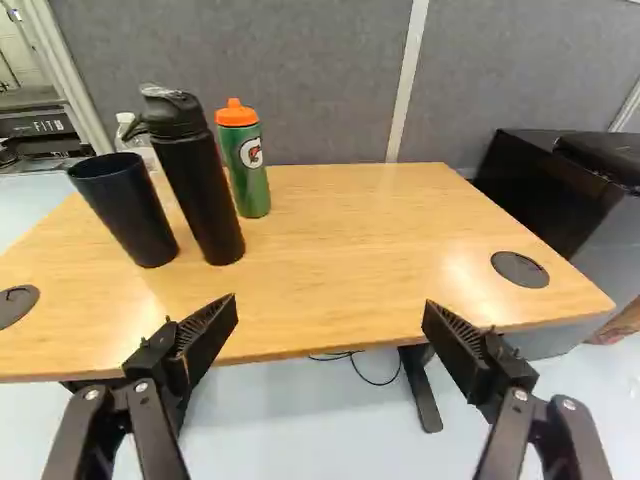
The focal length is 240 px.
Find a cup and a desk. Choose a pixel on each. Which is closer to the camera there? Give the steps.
Cup: at (130, 211), depth ≈ 33.7 cm
Desk: at (349, 241), depth ≈ 47.5 cm
Depths: 33.7 < 47.5
Closer: cup
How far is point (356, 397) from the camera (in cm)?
86.9
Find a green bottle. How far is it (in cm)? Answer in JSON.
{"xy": [247, 175], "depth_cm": 46.2}
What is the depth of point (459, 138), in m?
0.804
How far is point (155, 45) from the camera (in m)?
0.553
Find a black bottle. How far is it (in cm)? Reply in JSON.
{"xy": [205, 196], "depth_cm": 33.2}
